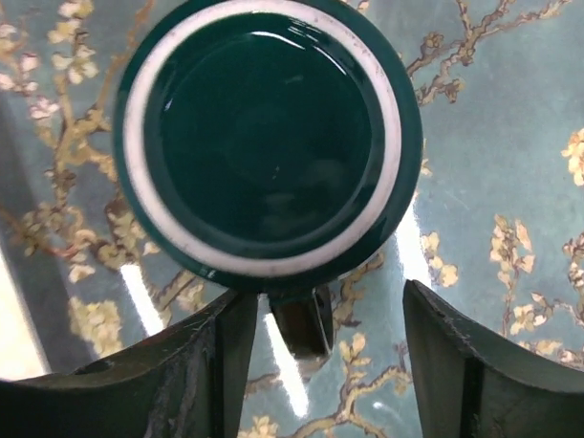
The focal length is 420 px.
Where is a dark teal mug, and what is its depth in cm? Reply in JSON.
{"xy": [269, 133], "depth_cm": 10.8}
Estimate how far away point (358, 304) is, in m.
0.197
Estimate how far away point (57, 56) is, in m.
0.182
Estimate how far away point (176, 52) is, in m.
0.100
